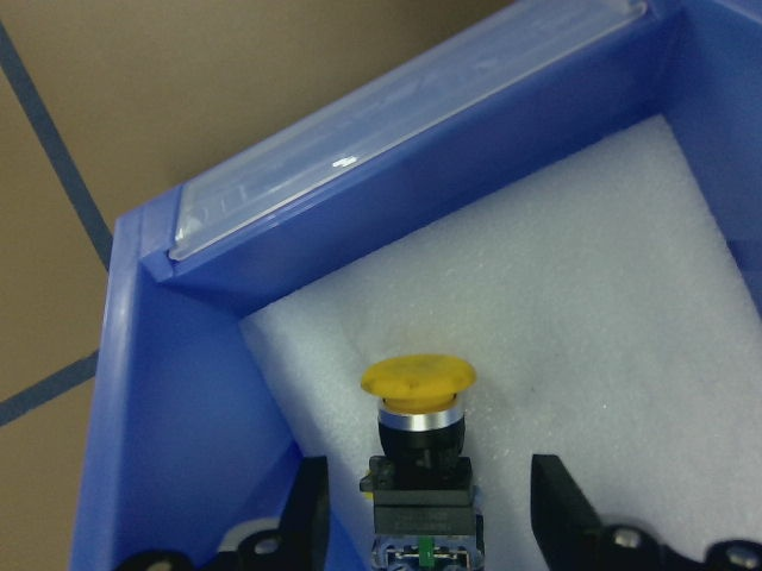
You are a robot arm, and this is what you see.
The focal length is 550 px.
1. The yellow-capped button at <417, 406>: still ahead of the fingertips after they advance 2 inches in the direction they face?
no
